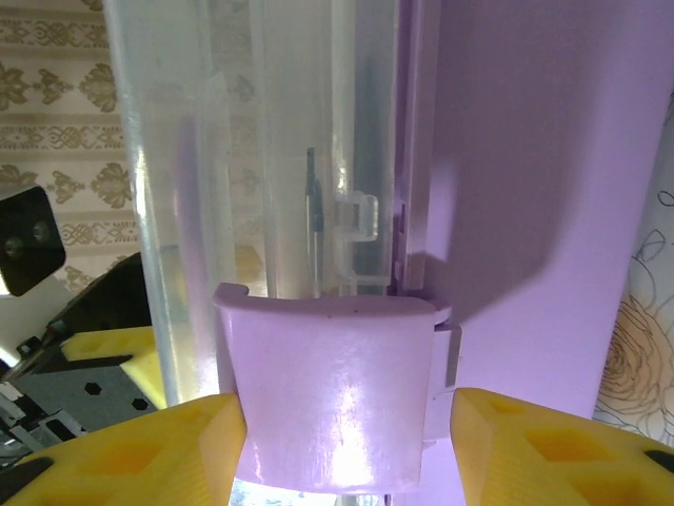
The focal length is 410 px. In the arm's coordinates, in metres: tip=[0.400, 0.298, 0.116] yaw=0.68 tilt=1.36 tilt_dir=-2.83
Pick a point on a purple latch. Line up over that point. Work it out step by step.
Purple latch: pixel (332, 369)
Where the gripper would land: (345, 409)
Gap right in the image ≈ 0.004 m
Gap up in the image ≈ 0.012 m
Image right, in the arm's axes = (cos(yaw), sin(yaw)) = (cos(0.68), sin(0.68)) = (0.778, 0.629)
Image up, in the arm's axes = (-sin(yaw), cos(yaw)) = (-0.629, 0.778)
Move = gap right · image right + gap up · image up = 0.004 · (0.778, 0.629) + 0.012 · (-0.629, 0.778) = (-0.004, 0.012) m
New position = tip + move = (0.400, 0.298) + (-0.004, 0.012) = (0.396, 0.310) m
Distance to move = √((-0.004)² + 0.012²) = 0.013 m
Already lined up (within 0.02 m)? 0.013 < 0.02, so yes
